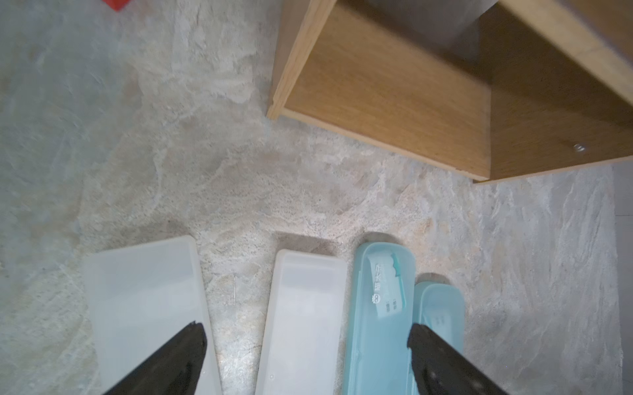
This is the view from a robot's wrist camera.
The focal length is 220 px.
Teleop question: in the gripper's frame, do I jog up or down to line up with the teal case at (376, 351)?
Down.
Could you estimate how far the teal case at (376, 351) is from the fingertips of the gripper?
Roughly 17.9 cm.
